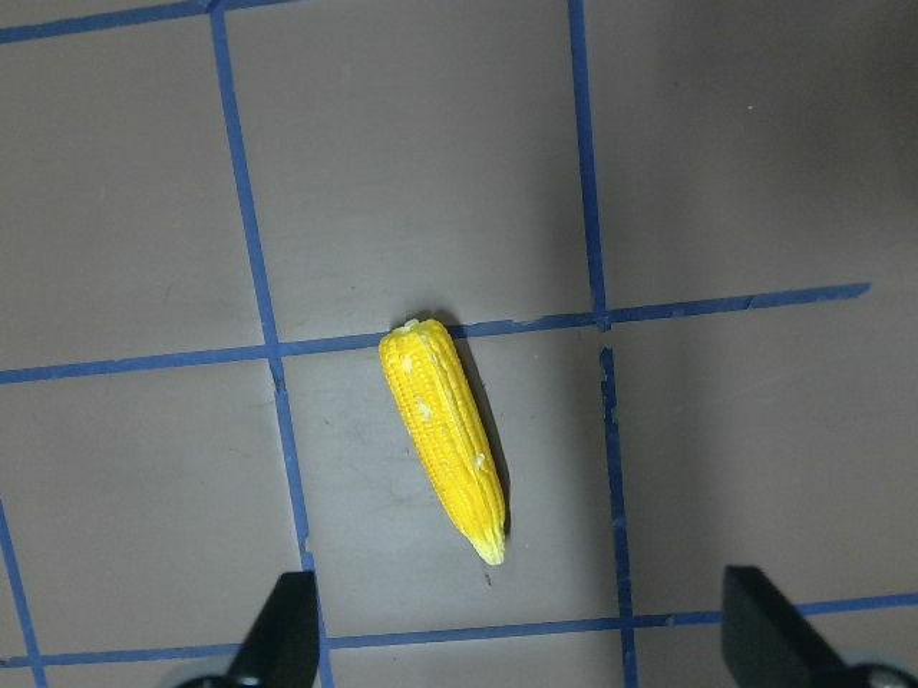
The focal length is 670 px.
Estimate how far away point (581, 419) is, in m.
0.48
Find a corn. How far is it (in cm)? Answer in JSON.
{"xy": [422, 366], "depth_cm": 42.7}
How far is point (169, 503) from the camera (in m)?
0.50
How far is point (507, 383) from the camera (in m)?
0.47
